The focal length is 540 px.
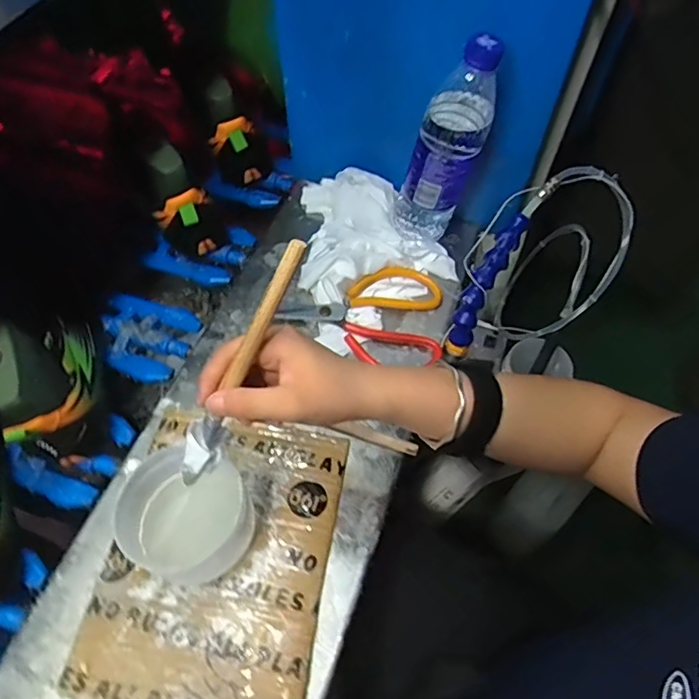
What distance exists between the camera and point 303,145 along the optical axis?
25.72 inches

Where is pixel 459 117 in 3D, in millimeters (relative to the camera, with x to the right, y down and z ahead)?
(108, -228, 536)

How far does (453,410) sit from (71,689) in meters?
0.347

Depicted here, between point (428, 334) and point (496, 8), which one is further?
point (428, 334)

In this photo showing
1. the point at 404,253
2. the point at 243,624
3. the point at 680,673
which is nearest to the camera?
the point at 680,673

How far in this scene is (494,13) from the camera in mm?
490

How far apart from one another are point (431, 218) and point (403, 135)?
9.9 cm

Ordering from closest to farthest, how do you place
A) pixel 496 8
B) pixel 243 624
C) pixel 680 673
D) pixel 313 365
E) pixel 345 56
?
1. pixel 680 673
2. pixel 313 365
3. pixel 243 624
4. pixel 496 8
5. pixel 345 56

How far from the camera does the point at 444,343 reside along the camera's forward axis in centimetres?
57.3

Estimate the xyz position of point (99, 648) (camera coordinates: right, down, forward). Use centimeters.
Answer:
(-18.9, 22.7, 41.1)

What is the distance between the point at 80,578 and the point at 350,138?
0.519 metres

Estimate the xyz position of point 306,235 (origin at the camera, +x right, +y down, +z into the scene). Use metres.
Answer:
(-0.053, -0.141, 0.673)

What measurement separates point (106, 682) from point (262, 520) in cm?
15.7

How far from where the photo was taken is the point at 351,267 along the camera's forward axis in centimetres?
58.1

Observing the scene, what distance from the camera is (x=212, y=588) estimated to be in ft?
1.421

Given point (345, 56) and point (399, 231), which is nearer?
point (345, 56)

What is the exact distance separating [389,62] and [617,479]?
0.437 m

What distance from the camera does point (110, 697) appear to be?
395mm

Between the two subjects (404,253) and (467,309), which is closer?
(467,309)

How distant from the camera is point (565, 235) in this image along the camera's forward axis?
2.269 ft

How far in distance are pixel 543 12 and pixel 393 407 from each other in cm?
37.3

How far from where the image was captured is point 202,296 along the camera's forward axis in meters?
0.773

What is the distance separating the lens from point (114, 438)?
54.8 centimetres
